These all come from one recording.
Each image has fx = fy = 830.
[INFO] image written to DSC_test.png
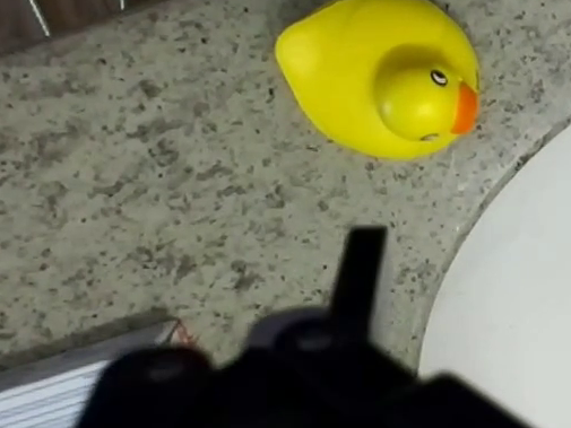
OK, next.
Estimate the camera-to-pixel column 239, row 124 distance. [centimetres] 39.9 centimetres
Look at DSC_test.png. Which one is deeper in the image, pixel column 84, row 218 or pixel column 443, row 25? Pixel column 84, row 218
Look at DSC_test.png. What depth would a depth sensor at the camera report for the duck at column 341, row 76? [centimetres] 35.1 centimetres
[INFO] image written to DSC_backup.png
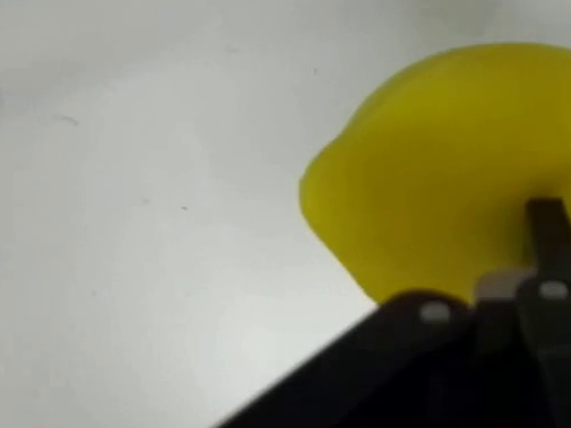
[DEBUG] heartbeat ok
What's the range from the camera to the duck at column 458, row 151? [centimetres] 16.5 centimetres
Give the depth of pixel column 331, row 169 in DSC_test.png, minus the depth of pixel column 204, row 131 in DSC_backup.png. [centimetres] 15.8 centimetres
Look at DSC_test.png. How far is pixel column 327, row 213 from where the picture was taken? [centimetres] 40.3 centimetres
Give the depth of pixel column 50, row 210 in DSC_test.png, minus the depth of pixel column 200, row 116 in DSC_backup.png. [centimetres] 19.3 centimetres
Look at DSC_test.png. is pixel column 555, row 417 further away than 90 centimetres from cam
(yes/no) No
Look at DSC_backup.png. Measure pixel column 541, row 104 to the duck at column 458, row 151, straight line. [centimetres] 2.0 centimetres
